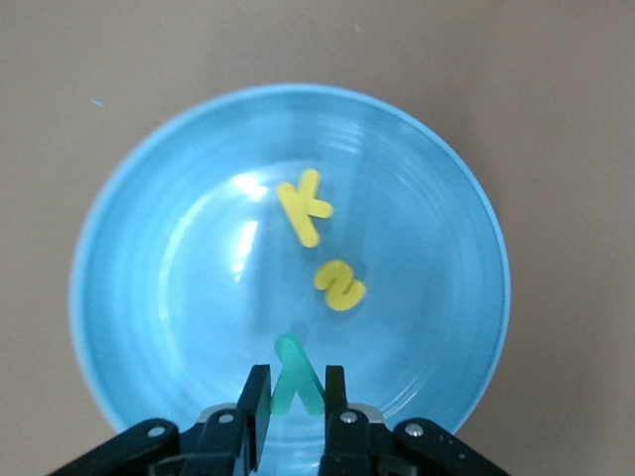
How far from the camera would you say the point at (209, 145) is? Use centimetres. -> 17.0 centimetres.
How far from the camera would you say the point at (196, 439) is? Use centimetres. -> 11.3 centimetres.
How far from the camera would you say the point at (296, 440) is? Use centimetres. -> 19.3 centimetres.
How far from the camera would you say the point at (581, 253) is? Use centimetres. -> 20.9 centimetres.
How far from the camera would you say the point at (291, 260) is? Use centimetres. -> 18.9 centimetres.
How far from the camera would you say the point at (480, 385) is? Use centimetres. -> 18.7 centimetres.
